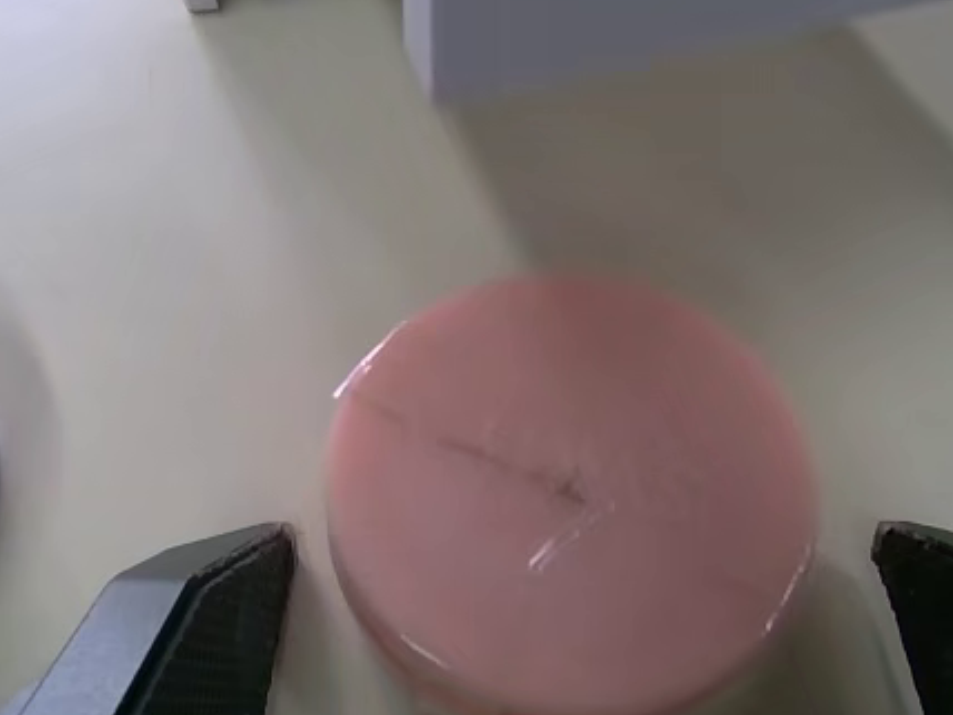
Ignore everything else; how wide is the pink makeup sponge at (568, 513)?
A grasp on the pink makeup sponge at (568, 513) requires a jaw opening of about 5 cm.

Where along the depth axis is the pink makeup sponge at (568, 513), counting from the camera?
From the lens, the pink makeup sponge at (568, 513) is about 9 cm away.

